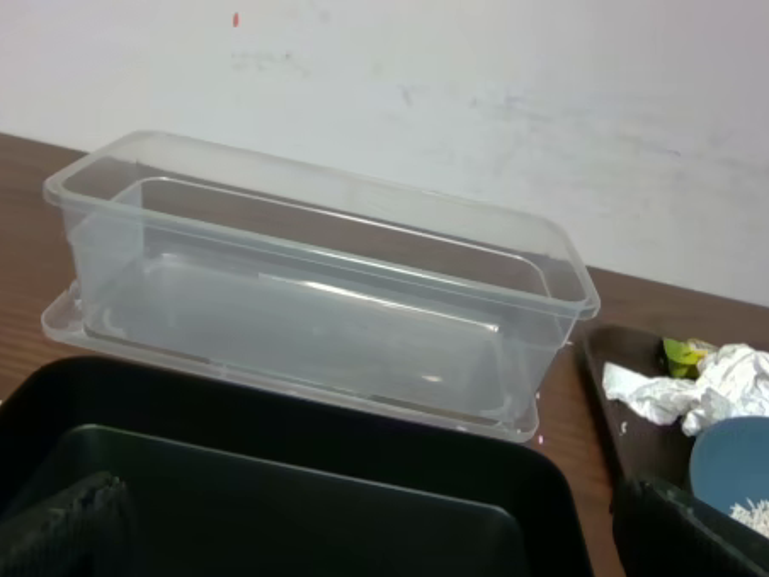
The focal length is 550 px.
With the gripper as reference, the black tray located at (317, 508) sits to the left.
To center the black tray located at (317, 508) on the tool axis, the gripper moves 1 inch left and 6 inches down.
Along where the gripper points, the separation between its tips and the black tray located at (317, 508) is 5 inches.
